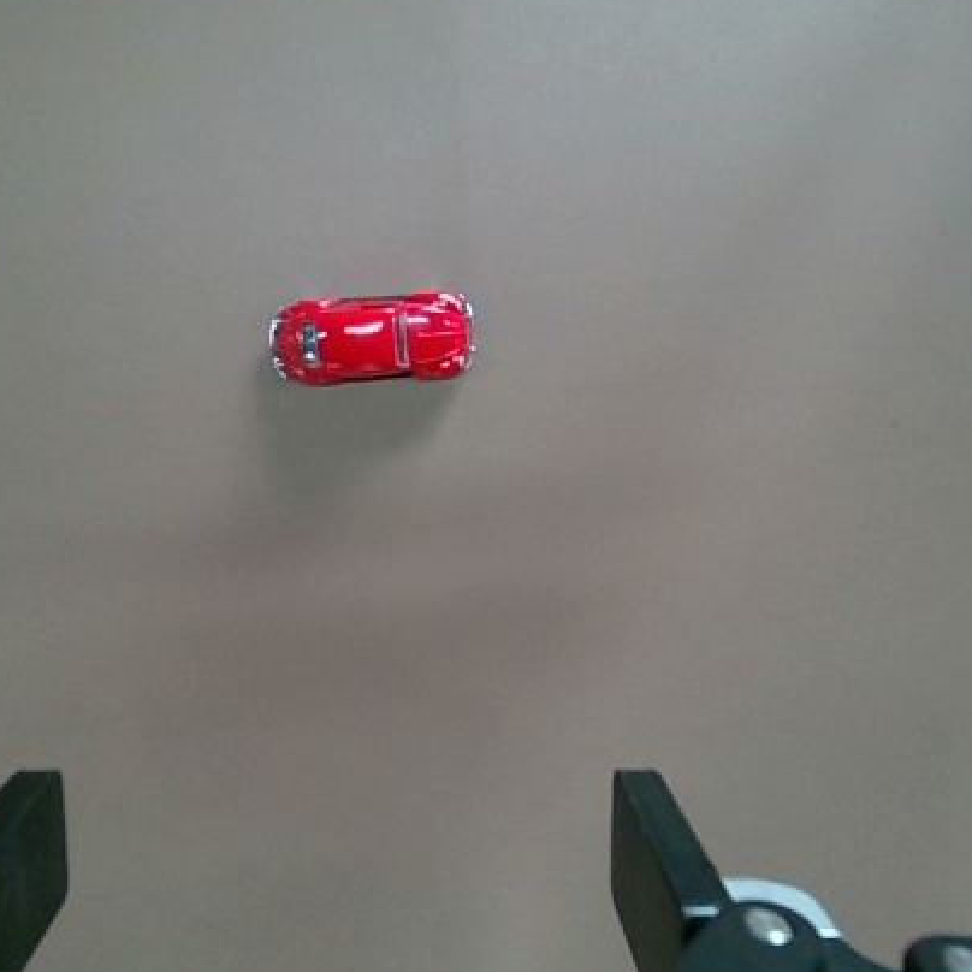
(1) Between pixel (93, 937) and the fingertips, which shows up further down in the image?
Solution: pixel (93, 937)
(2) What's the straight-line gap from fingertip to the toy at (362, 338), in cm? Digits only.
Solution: 34.9
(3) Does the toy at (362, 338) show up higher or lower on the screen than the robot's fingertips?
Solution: higher
